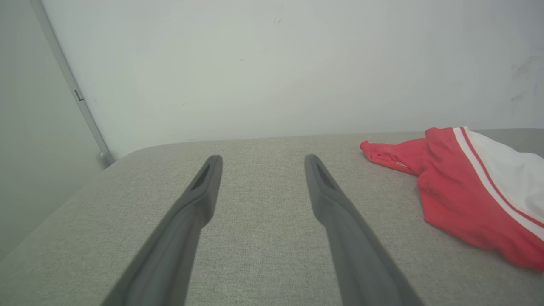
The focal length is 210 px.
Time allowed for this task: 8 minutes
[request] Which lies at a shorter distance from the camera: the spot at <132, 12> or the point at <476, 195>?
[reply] The point at <476, 195>.
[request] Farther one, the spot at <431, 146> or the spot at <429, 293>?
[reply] The spot at <431, 146>.
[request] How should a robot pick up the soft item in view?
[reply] Pinch a raised fold of the fabric and lift it slowly so it doesn't slip.
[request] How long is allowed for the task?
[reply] 8 minutes
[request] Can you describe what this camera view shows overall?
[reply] Two dark gripper fingers reach in from the bottom over a flat grey-beige surface. A crumpled red and white piece of fabric lies at the right, and a pale, plain wall stands behind.
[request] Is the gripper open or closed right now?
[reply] The gripper is open.
